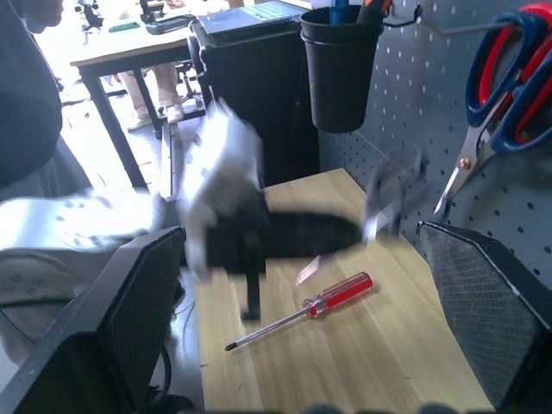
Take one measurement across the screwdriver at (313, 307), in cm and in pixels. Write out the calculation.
Physical size: about 18.2 cm
Edge pixels: (228, 351), (370, 278)
Size in pixels = sqrt((370 - 228)^2 + (351 - 278)^2) = 160 px
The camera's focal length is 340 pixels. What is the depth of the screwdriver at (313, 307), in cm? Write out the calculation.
Depth = focal length * physical size / size in pixels = 340 * 18.2 / 160 = 38.7 cm
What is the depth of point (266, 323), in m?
0.40
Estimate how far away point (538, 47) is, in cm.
21.2
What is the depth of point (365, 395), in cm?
31.8
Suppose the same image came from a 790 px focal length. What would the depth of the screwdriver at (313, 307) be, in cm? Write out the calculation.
Depth = focal length * physical size / size in pixels = 790 * 18.2 / 160 = 89.9 cm
